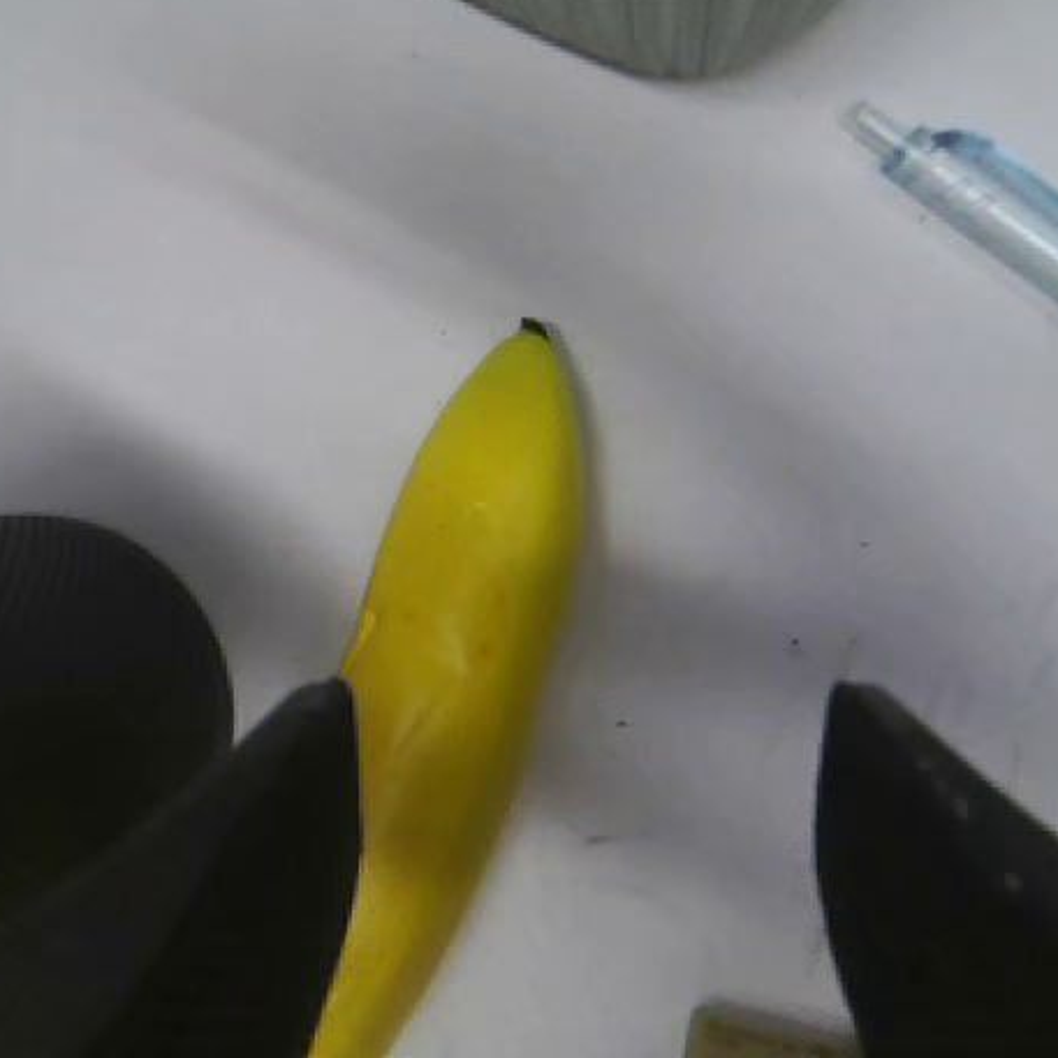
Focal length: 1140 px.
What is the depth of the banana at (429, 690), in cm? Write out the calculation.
Actual size: about 3.5 cm
Edges: (342, 666), (536, 721)
Size in pixels = sqrt((536 - 342)^2 + (721 - 666)^2) = 202 px
Depth = focal length * actual size / size in pixels = 1140 * 3.5 / 202 = 19.8 cm
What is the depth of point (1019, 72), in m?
0.212
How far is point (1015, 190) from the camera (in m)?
0.210
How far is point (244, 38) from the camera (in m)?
0.224
